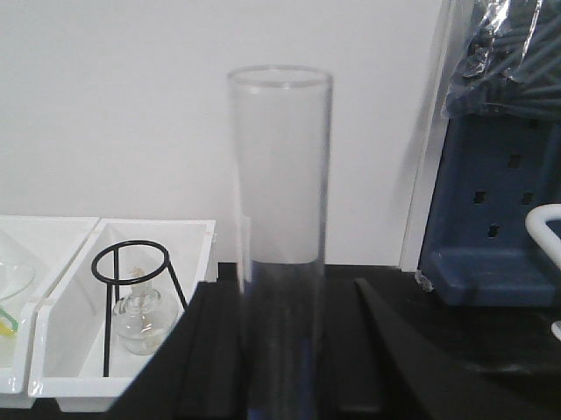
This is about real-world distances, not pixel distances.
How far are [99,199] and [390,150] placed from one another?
43.4 cm

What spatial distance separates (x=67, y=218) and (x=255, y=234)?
57.3cm

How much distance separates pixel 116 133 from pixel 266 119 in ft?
1.88

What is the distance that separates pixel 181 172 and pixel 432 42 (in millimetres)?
383

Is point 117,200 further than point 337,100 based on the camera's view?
Yes

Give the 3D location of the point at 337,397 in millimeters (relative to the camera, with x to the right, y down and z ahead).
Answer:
(10, 34, 75)

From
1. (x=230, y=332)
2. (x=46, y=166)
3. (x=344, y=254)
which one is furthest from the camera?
(x=344, y=254)

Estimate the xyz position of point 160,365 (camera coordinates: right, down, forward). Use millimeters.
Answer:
(-22, 30, 79)

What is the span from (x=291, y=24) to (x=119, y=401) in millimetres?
541

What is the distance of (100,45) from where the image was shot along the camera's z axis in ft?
1.82

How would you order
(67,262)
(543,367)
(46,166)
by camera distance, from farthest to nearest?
(46,166) → (543,367) → (67,262)

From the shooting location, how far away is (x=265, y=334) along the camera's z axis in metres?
0.09

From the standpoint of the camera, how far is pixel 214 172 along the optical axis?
63.5 cm

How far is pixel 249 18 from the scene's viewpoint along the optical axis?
0.54 m

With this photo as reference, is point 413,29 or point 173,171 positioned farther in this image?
point 173,171

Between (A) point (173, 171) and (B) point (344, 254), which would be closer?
(A) point (173, 171)

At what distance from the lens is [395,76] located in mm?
579

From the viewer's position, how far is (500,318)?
0.61m

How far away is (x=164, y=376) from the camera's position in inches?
2.99

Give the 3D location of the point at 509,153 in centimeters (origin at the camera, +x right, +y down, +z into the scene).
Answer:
(31.2, -6.0, 59.9)

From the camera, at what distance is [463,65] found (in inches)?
19.65

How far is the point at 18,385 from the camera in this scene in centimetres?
41.3
